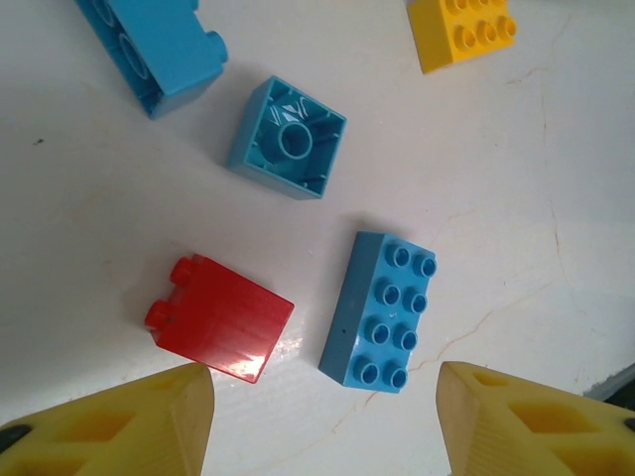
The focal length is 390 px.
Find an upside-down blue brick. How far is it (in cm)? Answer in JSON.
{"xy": [287, 140], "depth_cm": 14.0}
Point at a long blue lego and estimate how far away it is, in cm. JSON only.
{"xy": [380, 310], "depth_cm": 16.0}
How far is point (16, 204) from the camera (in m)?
0.112
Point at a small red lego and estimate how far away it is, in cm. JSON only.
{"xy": [221, 317], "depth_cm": 12.9}
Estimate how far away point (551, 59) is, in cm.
24.4
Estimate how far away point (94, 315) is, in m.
0.124
